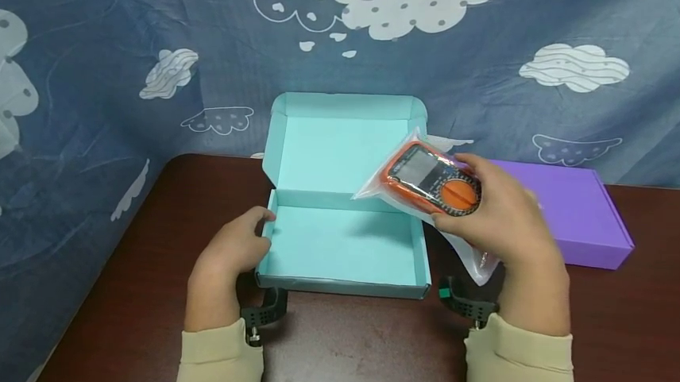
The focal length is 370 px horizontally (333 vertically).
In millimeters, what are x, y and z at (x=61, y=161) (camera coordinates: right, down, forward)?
(-305, -35, 374)

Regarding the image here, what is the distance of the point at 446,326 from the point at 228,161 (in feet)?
2.39

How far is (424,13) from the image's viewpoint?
1.570ft

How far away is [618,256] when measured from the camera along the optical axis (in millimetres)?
543

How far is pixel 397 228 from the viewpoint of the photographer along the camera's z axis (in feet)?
1.94

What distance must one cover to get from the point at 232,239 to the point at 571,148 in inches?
21.54

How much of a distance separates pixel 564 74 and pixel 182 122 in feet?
2.02

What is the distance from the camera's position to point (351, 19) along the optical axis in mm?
472

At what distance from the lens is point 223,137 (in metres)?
0.69

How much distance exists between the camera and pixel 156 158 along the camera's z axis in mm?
629

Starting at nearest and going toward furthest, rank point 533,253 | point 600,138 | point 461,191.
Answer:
point 533,253 < point 461,191 < point 600,138

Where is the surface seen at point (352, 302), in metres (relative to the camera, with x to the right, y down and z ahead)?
(0.015, 0.170, 0.524)

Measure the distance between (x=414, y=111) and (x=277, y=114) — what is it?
241 mm

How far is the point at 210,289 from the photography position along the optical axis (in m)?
0.39

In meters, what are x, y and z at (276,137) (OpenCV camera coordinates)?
(-0.108, -0.101, 0.609)

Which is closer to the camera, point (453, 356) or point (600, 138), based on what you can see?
point (453, 356)

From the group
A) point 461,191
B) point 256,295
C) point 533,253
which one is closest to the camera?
point 533,253

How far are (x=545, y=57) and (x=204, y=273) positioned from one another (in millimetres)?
580

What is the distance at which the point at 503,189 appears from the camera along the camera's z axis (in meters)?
0.41

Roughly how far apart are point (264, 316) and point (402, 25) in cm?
44.8

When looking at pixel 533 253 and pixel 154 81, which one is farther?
pixel 154 81

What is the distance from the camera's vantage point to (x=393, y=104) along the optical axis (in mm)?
658

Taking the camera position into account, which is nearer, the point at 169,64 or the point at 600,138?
the point at 169,64
